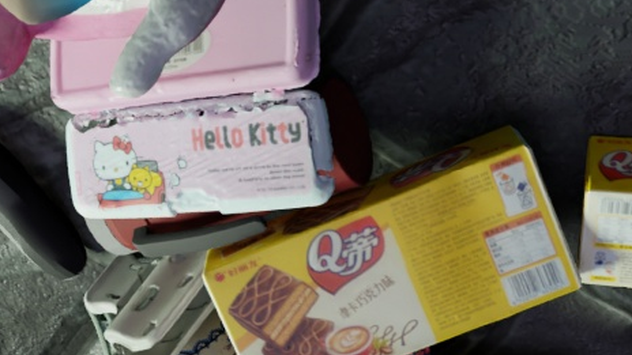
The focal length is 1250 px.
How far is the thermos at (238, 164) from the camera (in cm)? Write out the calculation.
Edge pixels: (71, 193), (371, 146)
Physical span across the line of sight ≈ 21.2 cm
Span in the image = sqrt((371 - 71)^2 + (193 - 146)^2) = 304 px
Depth = focal length * physical span / span in the image = 1250 * 21.2 / 304 = 87.2 cm
